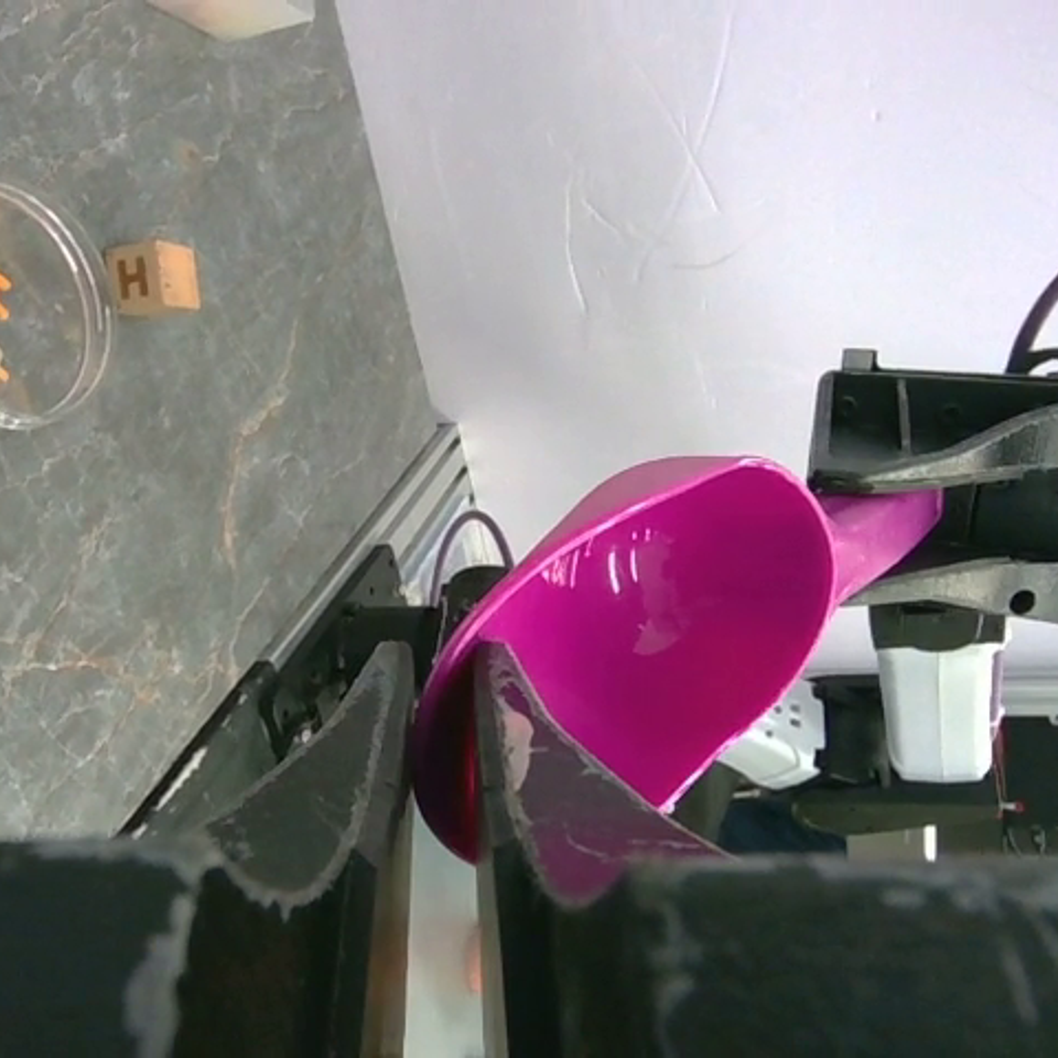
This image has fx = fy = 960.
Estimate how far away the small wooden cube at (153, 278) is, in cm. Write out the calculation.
Actual size ≈ 3.3 cm
Endpoints: (148, 241), (158, 313)
Size in pixels = √((158 - 148)² + (313 - 241)²) = 73 px
Depth = focal length · actual size / size in pixels = 960 · 3.3 / 73 = 43.4 cm
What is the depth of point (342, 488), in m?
0.663
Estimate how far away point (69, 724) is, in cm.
40.8
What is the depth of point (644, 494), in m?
0.163
